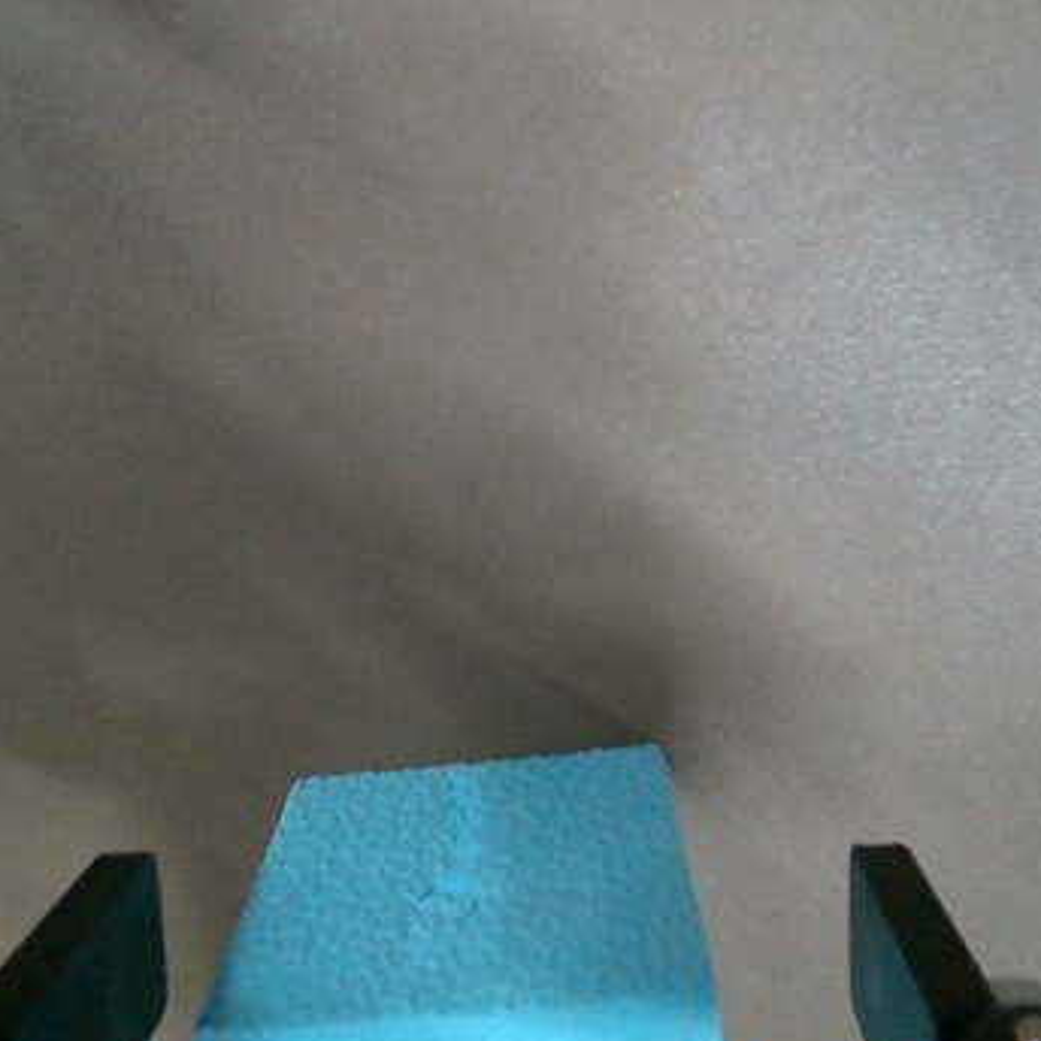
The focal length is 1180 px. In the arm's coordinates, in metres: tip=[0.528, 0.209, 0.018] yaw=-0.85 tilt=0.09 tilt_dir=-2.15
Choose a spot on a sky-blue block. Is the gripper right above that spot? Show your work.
Sky-blue block: pixel (458, 957)
Where the gripper would land: (508, 863)
Gap right in the image ≈ -0.005 m
Gap up in the image ≈ 0.005 m, after correcting for the viewing angle (in raw pixels, the point is below the landing spot)
Image right, in the arm's axes = (cos(yaw), sin(yaw)) = (cos(-0.85), sin(-0.85)) = (0.660, -0.751)
Image up, in the arm's axes = (-sin(yaw), cos(yaw)) = (0.751, 0.660)
Move = gap right × image right + gap up × image up = -0.005 × (0.660, -0.751) + 0.005 × (0.751, 0.660) = (0.000, 0.007) m
Target = tip + move = (0.528, 0.209) + (0.000, 0.007) = (0.528, 0.216) m
Distance to move = √(0.000² + 0.007²) = 0.007 m
Lined up (within 0.02 m)? 0.007 < 0.02, so yes
